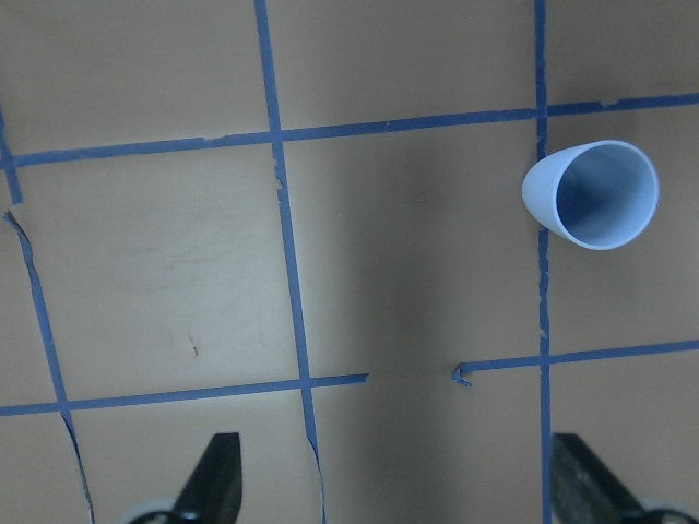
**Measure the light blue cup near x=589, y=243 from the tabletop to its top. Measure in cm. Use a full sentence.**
The light blue cup near x=589, y=243 rises 9 cm from the tabletop.

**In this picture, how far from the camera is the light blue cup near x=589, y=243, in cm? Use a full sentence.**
In this image, the depth of the light blue cup near x=589, y=243 is roughly 40 cm.

